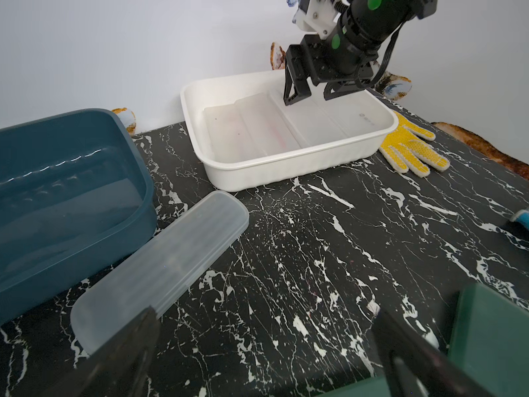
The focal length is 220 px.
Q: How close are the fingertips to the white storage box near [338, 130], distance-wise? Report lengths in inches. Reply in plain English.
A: Straight-line range from the fingertips to the white storage box near [338, 130]: 14.3 in.
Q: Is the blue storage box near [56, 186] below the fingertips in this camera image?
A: No.
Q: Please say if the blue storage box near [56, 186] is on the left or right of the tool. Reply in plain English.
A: Measured against the claw, the blue storage box near [56, 186] lies left.
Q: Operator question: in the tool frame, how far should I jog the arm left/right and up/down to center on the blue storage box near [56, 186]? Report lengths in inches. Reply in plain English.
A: The alignment correction needed for the blue storage box near [56, 186] in the gripper's own frame is 12.8 in to the left and 2.2 in down.
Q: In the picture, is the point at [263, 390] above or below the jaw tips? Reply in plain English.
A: The point at [263, 390] appears below the jaw tips in the picture.
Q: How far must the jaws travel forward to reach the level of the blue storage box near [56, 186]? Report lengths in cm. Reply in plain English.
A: Along the tool axis, the blue storage box near [56, 186] sits beyond the tool tip by 24.3 cm.
